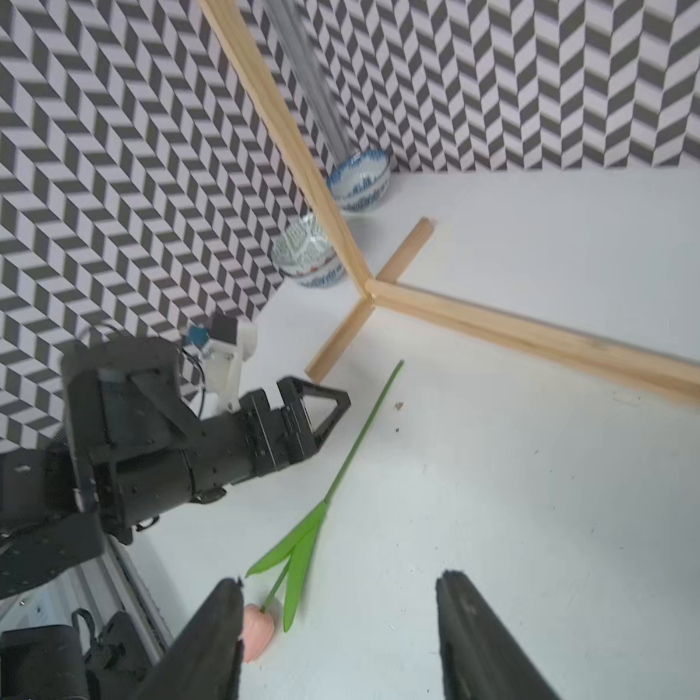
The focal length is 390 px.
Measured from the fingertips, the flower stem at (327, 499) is 319 millimetres away.
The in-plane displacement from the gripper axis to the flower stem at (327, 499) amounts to 9 millimetres right and 208 millimetres down.
